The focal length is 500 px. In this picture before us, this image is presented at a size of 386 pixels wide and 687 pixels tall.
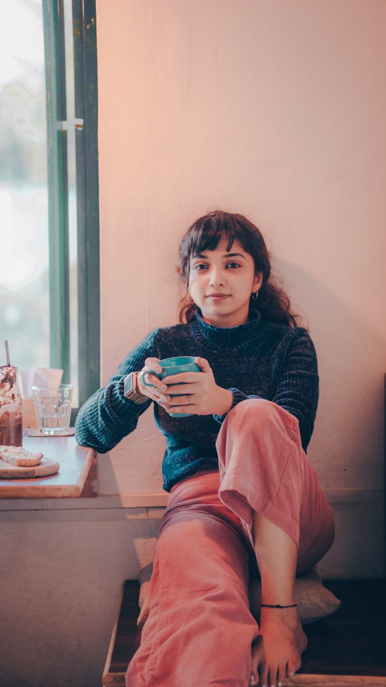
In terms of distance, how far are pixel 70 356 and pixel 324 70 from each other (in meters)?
1.19

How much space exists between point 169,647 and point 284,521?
303 millimetres

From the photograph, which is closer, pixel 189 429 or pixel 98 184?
pixel 189 429

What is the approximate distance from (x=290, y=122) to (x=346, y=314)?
2.01ft

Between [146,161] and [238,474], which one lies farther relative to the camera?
[146,161]

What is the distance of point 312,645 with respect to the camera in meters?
1.10

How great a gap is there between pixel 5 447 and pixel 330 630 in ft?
2.86

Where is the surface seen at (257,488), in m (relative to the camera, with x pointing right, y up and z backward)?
(0.13, -0.28, -0.97)

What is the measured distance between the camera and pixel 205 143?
59.4 inches

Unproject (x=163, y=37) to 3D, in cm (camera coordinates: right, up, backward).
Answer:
(-9, 91, -148)

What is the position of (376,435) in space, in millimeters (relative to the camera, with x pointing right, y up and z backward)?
(587, -294, -1589)

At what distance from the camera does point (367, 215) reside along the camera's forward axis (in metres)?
1.54

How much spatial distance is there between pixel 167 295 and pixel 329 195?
59cm

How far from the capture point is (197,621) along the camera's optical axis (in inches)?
33.7

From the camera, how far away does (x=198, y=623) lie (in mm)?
852

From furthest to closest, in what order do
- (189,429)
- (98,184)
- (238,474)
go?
(98,184)
(189,429)
(238,474)

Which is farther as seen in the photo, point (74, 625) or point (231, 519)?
point (74, 625)

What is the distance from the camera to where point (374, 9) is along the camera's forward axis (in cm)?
151

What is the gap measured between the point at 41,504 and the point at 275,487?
84 cm

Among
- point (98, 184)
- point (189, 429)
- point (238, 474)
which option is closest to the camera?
point (238, 474)

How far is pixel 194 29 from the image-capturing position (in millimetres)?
1484

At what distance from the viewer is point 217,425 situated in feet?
4.29

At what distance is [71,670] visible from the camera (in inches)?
60.4
